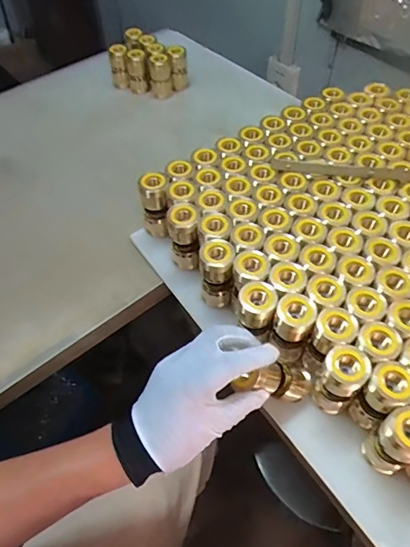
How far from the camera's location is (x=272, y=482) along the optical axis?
3.367ft

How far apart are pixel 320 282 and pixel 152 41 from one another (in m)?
0.663

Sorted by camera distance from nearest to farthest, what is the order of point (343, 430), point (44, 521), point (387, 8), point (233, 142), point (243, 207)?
1. point (44, 521)
2. point (343, 430)
3. point (243, 207)
4. point (233, 142)
5. point (387, 8)

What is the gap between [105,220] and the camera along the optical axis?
668 mm

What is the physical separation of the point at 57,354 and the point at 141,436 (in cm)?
18.6

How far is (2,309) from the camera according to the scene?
632 mm

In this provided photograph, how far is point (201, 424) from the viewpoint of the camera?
0.361 meters

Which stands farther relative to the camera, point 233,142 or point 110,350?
point 110,350

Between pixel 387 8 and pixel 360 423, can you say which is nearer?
pixel 360 423

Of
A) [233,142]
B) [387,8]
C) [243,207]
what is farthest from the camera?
[387,8]

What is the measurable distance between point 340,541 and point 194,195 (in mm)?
975

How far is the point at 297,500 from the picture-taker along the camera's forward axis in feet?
3.346

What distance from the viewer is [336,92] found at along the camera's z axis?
0.640 m

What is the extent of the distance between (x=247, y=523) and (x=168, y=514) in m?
0.459

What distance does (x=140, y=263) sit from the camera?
1.856 feet

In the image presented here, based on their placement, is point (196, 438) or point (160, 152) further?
point (160, 152)

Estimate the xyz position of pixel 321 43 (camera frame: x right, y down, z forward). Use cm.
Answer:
(24.9, -49.3, 87.1)

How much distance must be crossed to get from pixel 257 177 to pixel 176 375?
29.8cm

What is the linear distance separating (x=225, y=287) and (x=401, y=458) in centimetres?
25.1

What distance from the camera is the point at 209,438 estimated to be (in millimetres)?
368

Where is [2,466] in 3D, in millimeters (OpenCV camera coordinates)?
(-184, 176, 370)

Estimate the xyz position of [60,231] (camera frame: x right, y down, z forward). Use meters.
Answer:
(-0.219, -0.064, 0.617)

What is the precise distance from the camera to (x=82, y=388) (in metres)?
1.164
